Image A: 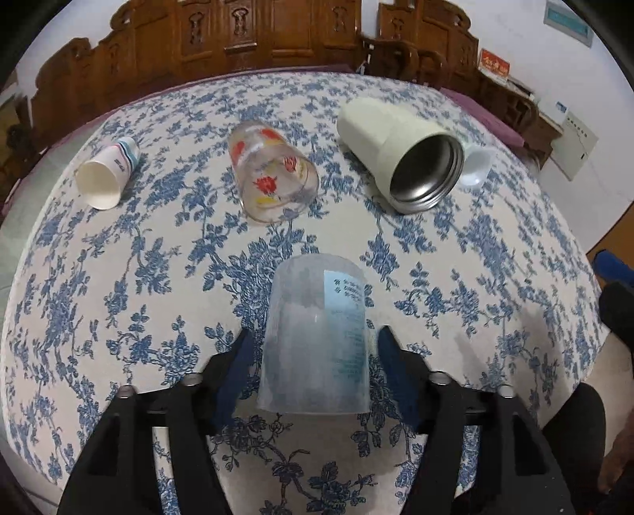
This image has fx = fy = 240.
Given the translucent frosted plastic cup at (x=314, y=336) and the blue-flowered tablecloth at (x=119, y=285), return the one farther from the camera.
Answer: blue-flowered tablecloth
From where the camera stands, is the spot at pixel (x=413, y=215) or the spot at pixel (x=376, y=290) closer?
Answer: spot at pixel (x=376, y=290)
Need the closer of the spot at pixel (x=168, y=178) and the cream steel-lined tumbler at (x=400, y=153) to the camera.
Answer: cream steel-lined tumbler at (x=400, y=153)
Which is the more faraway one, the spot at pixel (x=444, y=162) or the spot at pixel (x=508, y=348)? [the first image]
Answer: spot at pixel (x=444, y=162)
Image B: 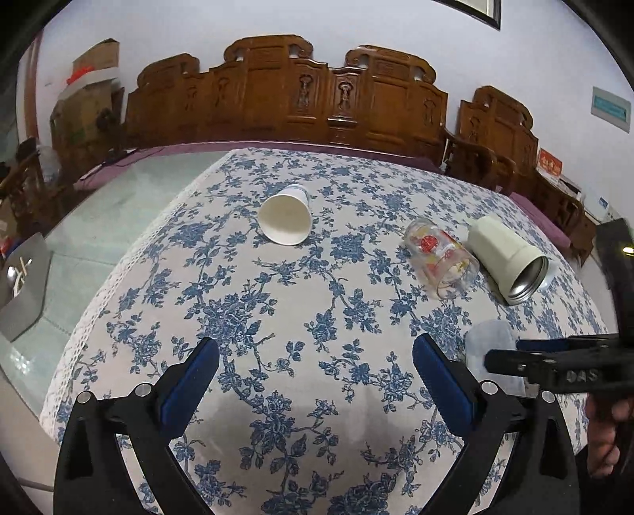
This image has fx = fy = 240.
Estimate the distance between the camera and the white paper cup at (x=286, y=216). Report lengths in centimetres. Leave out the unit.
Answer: 30.4
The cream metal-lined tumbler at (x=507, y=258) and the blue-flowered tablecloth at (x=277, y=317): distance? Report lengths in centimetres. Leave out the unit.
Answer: 30.4
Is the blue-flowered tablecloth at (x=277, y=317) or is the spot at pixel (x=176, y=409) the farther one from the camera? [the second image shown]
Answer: blue-flowered tablecloth at (x=277, y=317)
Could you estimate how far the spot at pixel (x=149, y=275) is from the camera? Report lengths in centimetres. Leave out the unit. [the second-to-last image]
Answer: 17.0
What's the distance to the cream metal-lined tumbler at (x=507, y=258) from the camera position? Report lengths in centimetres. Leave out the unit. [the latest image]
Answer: 25.6
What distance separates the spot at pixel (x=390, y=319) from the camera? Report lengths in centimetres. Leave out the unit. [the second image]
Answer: 24.6
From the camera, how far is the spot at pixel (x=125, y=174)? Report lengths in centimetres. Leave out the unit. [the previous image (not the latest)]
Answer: 20.4
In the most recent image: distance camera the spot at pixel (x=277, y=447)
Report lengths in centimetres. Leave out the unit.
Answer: 14.5
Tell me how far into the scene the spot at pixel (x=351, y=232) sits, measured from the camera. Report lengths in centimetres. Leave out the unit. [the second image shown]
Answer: 36.2
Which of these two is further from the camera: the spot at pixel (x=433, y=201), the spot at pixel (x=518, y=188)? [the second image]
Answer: spot at pixel (x=518, y=188)
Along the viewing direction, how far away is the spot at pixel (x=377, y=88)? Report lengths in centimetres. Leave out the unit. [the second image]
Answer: 103.5
